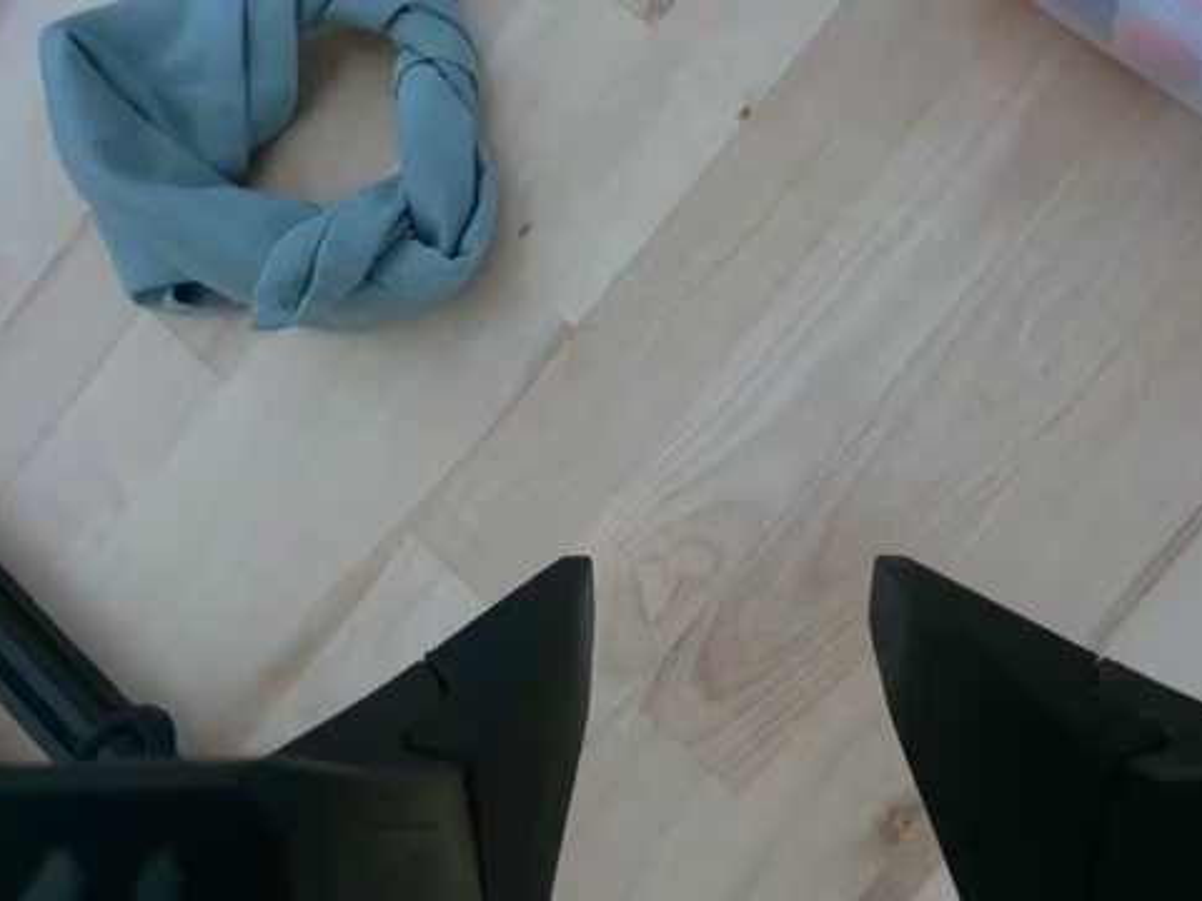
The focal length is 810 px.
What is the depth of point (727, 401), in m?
0.266
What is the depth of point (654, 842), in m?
0.261
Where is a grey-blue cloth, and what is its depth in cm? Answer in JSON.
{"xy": [166, 71], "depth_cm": 27.9}
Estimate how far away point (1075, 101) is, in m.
0.254
